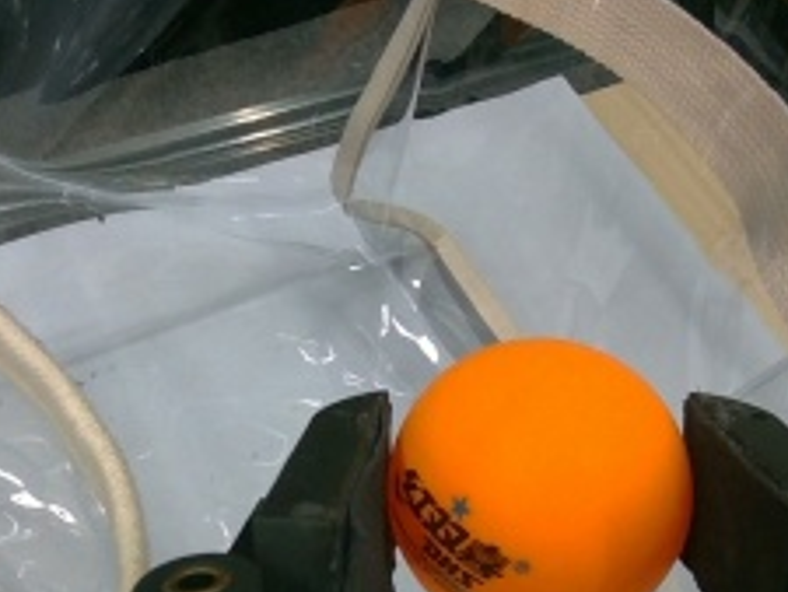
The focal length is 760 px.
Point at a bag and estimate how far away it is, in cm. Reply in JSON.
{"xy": [50, 401], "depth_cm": 9.6}
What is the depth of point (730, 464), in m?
0.081
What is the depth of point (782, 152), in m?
0.183
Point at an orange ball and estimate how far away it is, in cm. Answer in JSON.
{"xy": [541, 478], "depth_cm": 7.3}
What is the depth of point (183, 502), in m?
0.279
